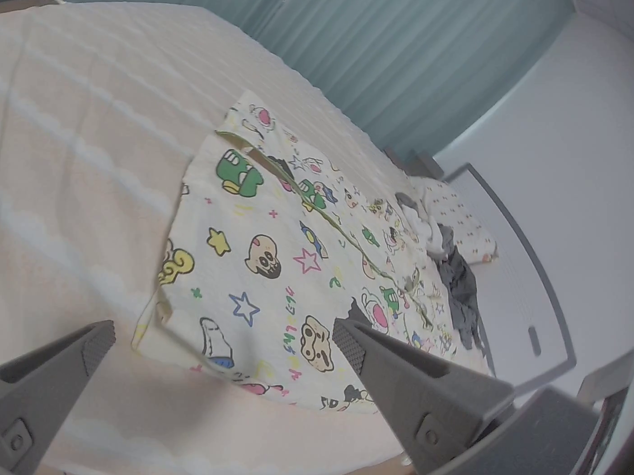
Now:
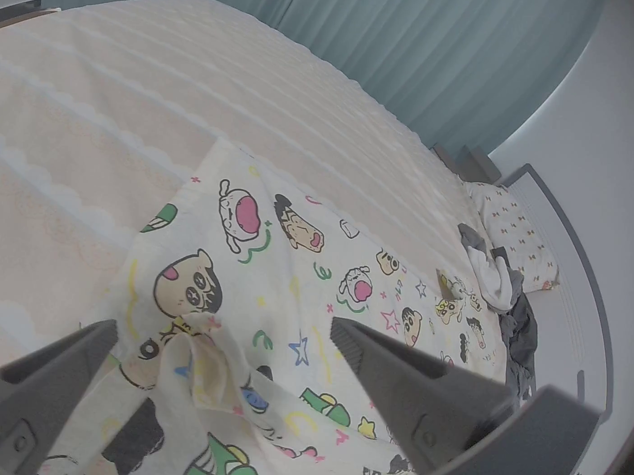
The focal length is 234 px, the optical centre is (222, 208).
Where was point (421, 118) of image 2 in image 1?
[375, 122]
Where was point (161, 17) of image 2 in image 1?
[180, 20]
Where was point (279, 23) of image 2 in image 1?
[259, 34]
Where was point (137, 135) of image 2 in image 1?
[199, 86]
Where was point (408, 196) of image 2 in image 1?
[353, 161]
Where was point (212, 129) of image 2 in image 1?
[233, 93]
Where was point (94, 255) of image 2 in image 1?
[197, 124]
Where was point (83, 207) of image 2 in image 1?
[187, 106]
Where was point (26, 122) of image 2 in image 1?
[138, 64]
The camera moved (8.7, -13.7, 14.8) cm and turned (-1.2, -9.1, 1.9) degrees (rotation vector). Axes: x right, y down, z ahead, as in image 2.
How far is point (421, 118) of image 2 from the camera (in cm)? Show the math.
Match in image 1: (375, 122)
Lens distortion: too large to triangulate
Depth by eye ≈ 110.7 cm
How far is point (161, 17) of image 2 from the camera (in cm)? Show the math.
Match in image 1: (180, 20)
Lens distortion: too large to triangulate
Depth by eye ≈ 42.6 cm
